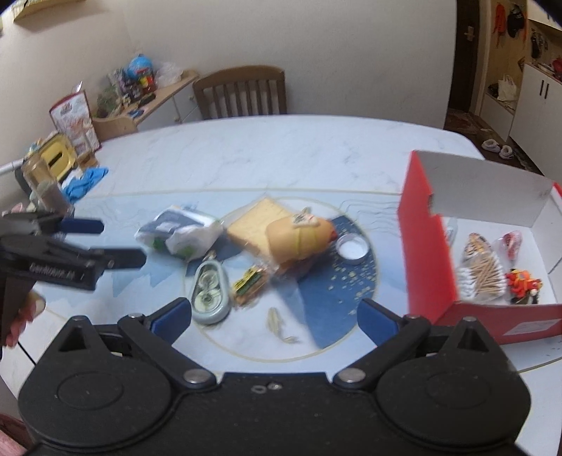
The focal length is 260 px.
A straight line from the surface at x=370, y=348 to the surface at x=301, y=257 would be 12 centimetres long.
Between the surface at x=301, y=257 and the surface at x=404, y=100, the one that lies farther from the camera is the surface at x=404, y=100.
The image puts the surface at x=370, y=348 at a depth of 24 centimetres.
